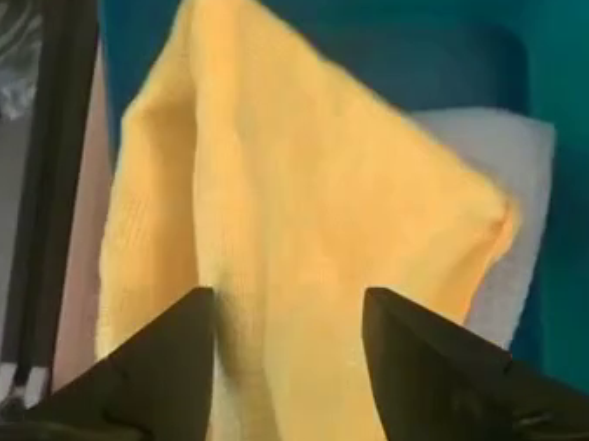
Robot, is the yellow towel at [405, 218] under 180 mm from your finger tips?
Answer:
Yep.
